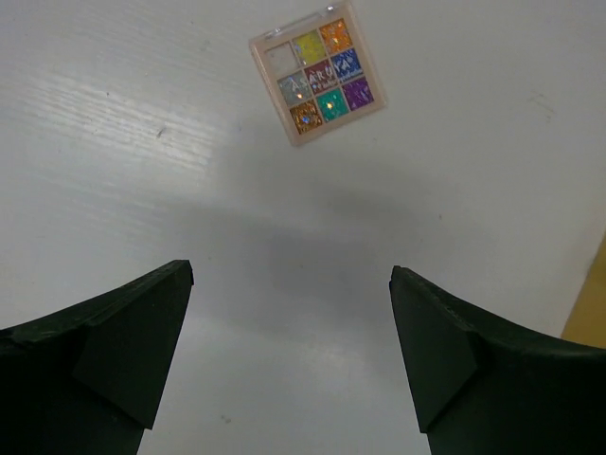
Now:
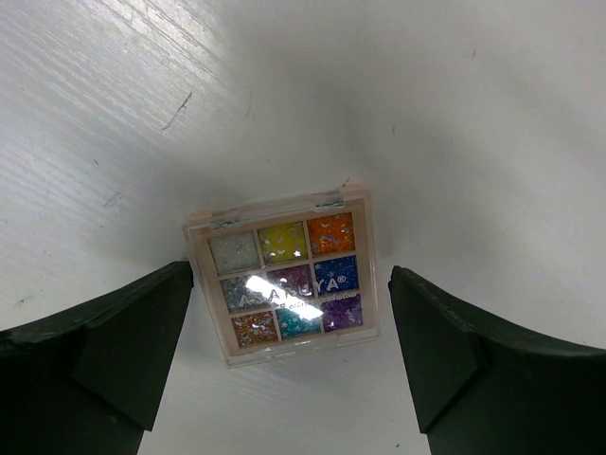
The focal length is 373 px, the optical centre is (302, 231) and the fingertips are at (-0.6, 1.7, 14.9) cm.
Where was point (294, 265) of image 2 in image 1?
[319, 61]
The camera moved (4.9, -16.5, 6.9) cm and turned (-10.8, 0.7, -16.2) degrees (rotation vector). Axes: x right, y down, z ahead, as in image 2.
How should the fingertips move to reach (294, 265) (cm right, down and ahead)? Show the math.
Same point in image 1: (319, 61)
Lens distortion: small
Corrected for the turn = (319, 61) rotated by (10.8, -0.7, 16.2) degrees = (379, -19)
Parallax in y = -19 - 265 = -284 px
Pixels from centre = -19 - 231 = -250 px
Depth = (focal length · move down - pixels from centre · move ahead) / parallax = (373 · (-16.5) - (-250) · 6.9) / (-284) = (-6154.5 - (-1725)) / (-284) = -4429.5 / (-284) = 15.6 cm
Right of the camera = (x - centre x) · depth / focal length = (294 - 302) · 15.6 / 373 = -0.3 cm
Down from the camera = (y - centre y) · depth / focal length = (265 - 231) · 15.6 / 373 = 1.4 cm
Offset = (right, down, depth) - fingertips = (-0.3, 1.4, 15.6) - (-0.6, 1.7, 14.9) = (0.3, -0.3, 0.7) cm
Between the fingers? maybe
